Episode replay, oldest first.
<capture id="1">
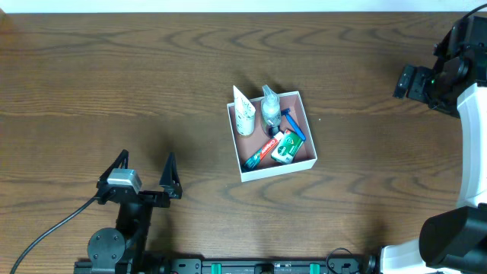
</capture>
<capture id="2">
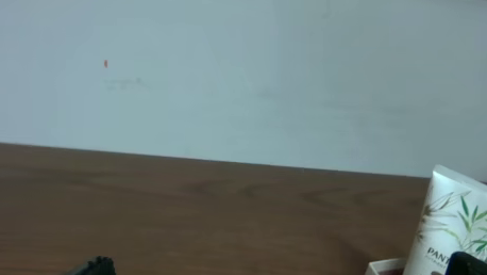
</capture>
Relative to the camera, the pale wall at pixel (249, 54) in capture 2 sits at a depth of 597 mm.
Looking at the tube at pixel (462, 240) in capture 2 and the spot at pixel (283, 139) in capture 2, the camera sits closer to the tube at pixel (462, 240) in capture 2.
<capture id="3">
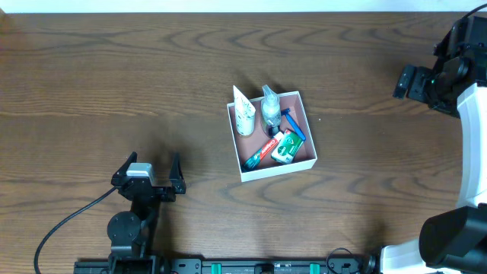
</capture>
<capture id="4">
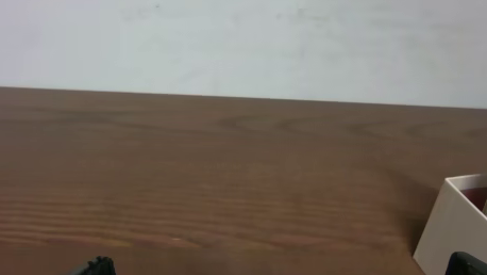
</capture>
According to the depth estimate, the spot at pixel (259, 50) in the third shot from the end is 595 mm from the camera.
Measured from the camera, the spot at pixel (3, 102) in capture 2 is 638 mm away.
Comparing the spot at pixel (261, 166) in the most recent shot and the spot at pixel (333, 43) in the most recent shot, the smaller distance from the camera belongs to the spot at pixel (261, 166) in the most recent shot.
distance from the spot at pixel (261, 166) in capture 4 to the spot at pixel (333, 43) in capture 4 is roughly 263 mm
